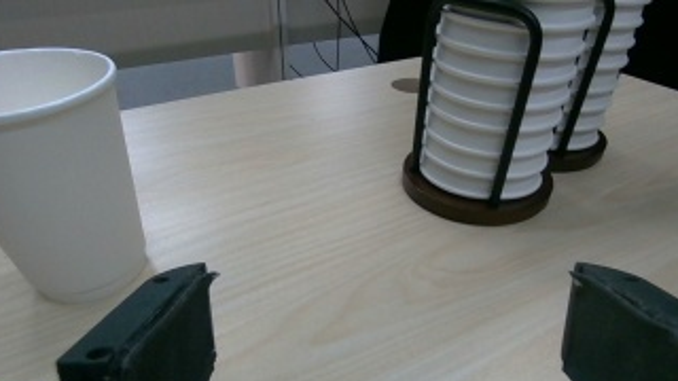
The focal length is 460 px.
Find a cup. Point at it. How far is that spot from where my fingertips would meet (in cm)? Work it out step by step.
Where the fingertips would meet: at (391, 285), depth ≈ 11.4 cm
Cup: at (13, 119), depth ≈ 17.1 cm
Ahead = object depth - fingertip depth = 17.1 - 11.4 = 5.7 cm
Right of the fingertips ≈ -13.7 cm
Down from the fingertips ≈ -5.8 cm
Distance = √(ahead² + right² + down²) = √(5.7² + (-13.7)² + (-5.8)²) = 15.9 cm
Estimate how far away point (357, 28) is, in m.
1.756
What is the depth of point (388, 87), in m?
0.500
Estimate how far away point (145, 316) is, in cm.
7.4
